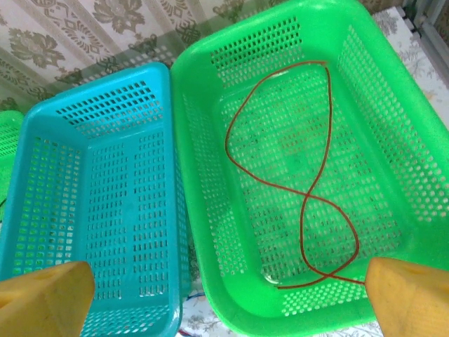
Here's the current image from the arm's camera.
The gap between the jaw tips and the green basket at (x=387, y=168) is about 31.6 cm.
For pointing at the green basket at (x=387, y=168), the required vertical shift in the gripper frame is down.
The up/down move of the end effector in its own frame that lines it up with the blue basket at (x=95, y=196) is 16.9 cm down.
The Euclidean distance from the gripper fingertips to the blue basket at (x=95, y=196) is 43.6 cm.
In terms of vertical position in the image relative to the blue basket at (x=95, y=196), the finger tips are further down.
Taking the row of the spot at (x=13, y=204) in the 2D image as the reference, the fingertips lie below it.
